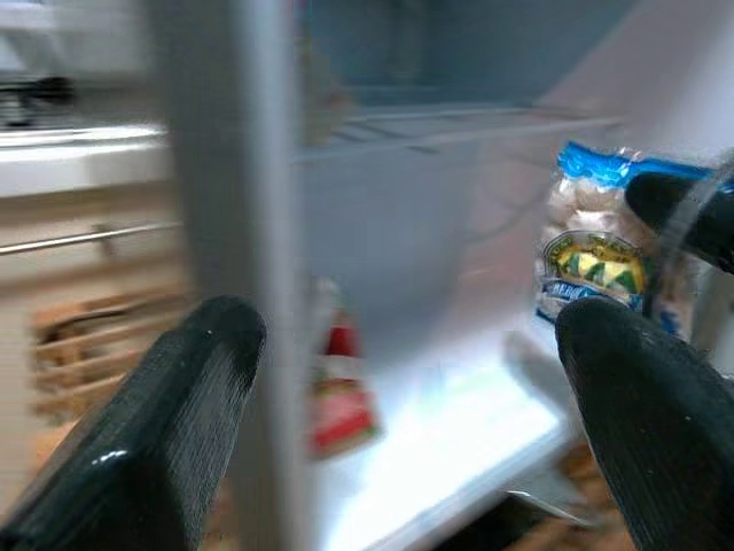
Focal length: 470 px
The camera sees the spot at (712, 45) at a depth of 31.4 cm.
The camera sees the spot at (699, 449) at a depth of 6.0 cm.
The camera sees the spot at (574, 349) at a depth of 9.4 cm.
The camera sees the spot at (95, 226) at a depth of 47.2 cm.
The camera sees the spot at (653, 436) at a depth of 6.9 cm.
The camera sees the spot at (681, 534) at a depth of 6.4 cm.
